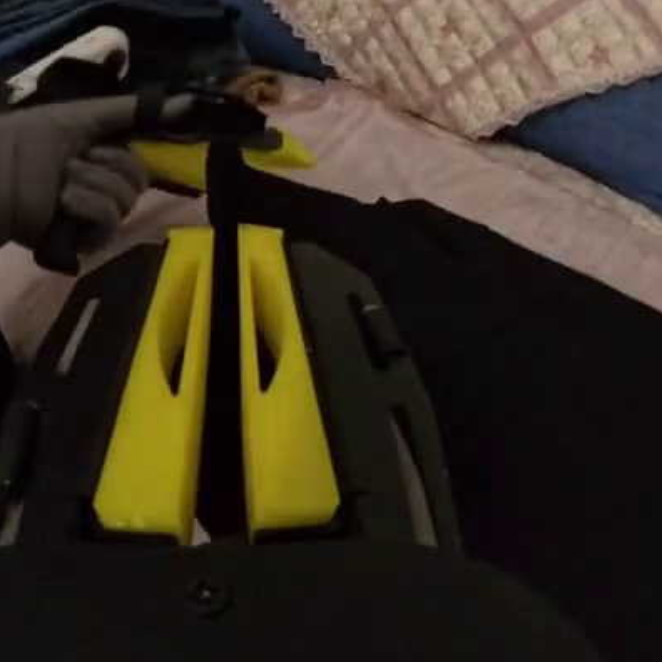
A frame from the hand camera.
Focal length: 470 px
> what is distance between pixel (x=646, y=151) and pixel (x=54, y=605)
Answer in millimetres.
861
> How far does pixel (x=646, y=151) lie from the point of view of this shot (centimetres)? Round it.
64
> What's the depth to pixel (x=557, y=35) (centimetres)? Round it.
64
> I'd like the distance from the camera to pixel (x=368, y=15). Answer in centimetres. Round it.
82
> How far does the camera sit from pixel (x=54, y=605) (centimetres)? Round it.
5
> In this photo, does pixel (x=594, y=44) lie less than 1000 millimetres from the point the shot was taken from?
yes
